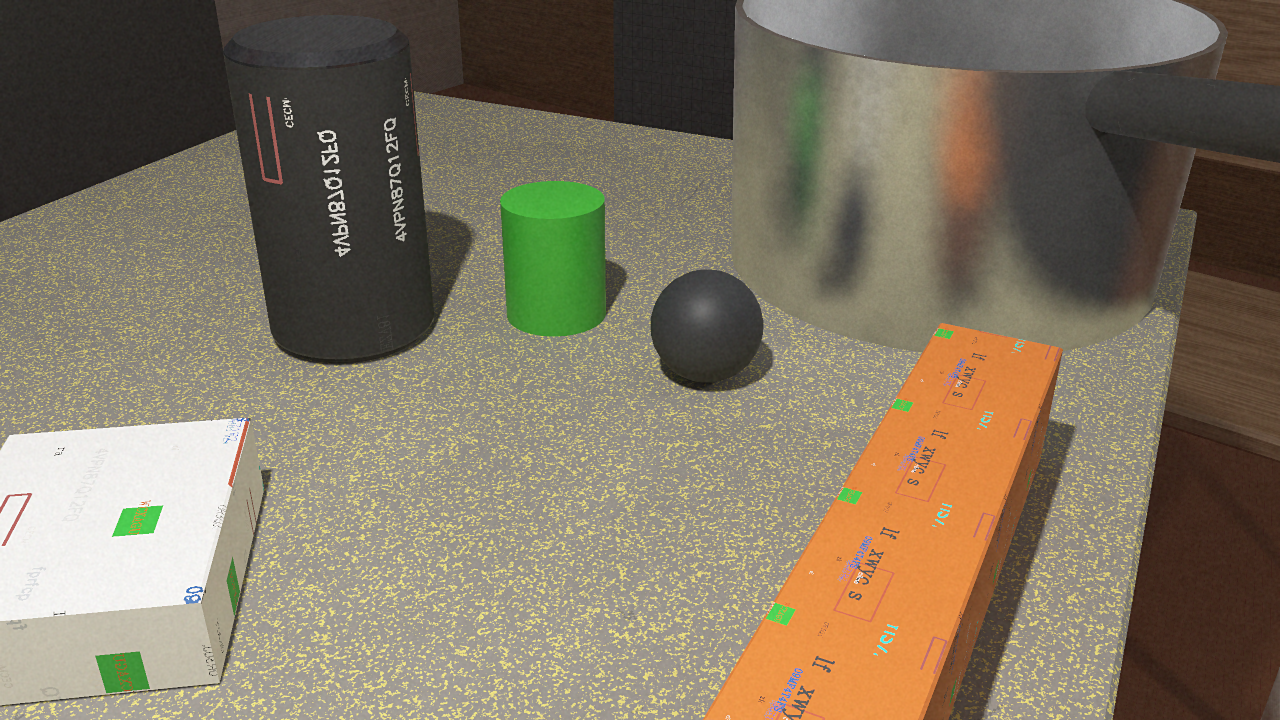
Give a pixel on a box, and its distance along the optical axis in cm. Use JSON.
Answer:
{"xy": [123, 556], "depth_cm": 30.5}

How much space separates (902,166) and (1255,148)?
0.403ft

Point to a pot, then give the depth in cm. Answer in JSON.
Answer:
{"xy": [974, 159], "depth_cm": 42.3}

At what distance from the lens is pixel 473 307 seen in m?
0.500

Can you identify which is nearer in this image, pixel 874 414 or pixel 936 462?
pixel 936 462

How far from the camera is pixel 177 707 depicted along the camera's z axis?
11.71 inches

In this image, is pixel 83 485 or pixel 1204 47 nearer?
pixel 83 485

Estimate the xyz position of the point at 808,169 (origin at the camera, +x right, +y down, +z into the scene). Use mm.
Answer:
(67, -75, 458)

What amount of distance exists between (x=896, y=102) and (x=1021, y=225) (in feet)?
0.220

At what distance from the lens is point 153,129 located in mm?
822

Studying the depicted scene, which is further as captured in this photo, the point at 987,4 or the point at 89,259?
the point at 987,4

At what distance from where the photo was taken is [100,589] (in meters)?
0.294

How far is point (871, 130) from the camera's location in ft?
1.416

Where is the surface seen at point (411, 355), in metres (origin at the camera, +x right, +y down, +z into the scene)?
(-0.091, -0.002, 0.462)

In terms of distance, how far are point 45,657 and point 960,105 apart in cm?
33.5

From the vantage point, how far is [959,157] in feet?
1.389

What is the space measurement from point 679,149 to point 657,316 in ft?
0.913

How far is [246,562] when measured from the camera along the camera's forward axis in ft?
1.136

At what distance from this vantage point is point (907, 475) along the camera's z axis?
0.313 m
